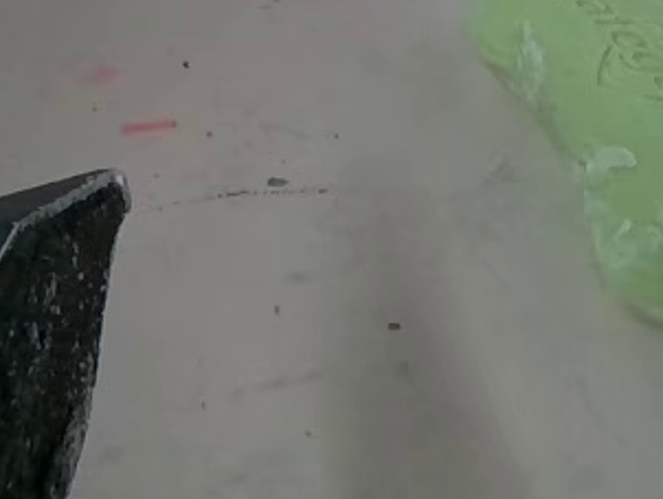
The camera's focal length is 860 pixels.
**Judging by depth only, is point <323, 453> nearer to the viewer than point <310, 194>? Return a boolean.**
True

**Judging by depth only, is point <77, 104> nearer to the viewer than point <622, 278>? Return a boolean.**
False

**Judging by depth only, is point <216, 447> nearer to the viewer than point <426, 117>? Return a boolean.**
True

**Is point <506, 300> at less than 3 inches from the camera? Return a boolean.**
False

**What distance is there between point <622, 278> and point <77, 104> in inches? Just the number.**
4.6

